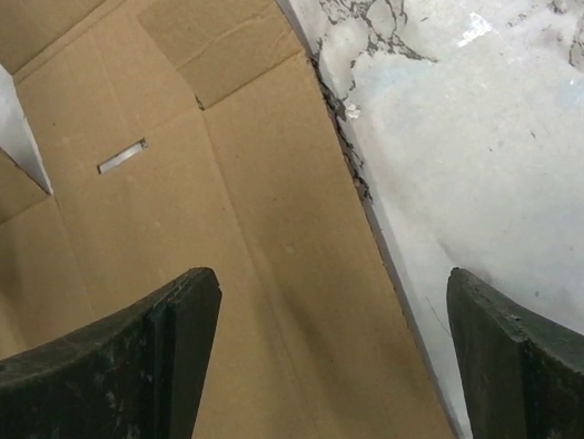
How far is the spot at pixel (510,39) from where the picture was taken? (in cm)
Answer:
13.5 centimetres
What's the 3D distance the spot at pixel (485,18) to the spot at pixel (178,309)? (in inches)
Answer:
4.6 inches
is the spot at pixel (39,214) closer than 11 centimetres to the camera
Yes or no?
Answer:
no
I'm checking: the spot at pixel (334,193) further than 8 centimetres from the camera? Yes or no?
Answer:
yes
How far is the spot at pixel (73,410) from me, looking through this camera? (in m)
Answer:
0.076 metres
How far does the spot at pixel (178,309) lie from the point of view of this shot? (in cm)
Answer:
11.8 centimetres
